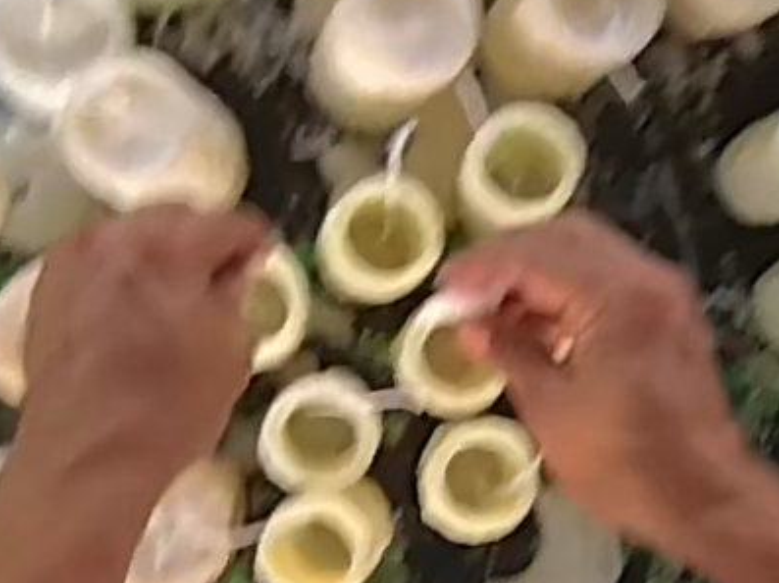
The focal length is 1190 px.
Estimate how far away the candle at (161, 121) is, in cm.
55.8
